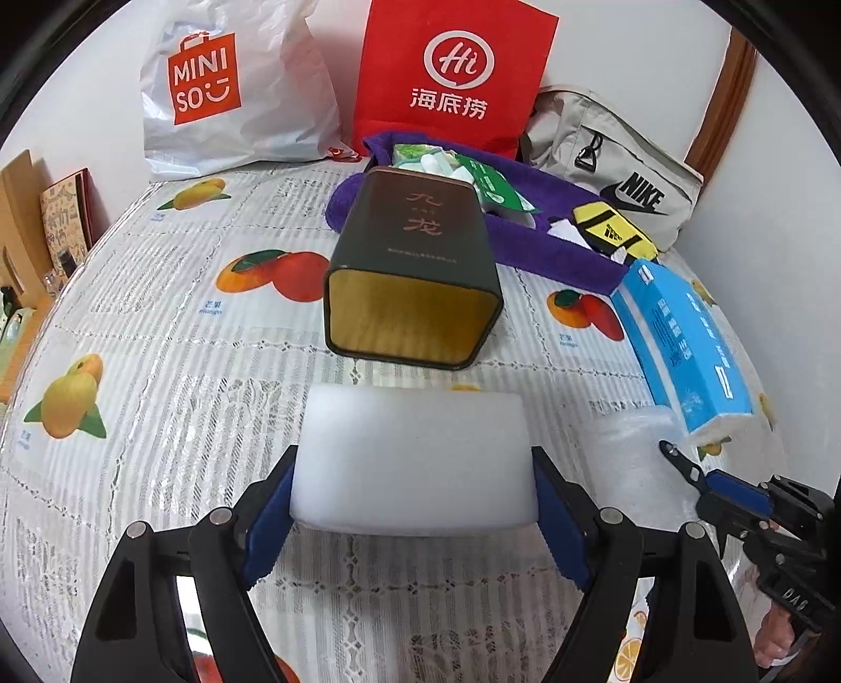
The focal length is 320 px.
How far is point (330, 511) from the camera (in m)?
0.08
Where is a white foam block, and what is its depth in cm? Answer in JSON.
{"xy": [416, 462], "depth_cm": 9.2}
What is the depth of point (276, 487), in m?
0.09
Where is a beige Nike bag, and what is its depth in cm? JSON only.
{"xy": [619, 174], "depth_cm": 33.4}
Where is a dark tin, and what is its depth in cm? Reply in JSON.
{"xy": [416, 278], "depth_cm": 13.0}
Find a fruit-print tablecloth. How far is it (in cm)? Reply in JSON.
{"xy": [157, 326], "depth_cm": 15.8}
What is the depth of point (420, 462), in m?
0.09
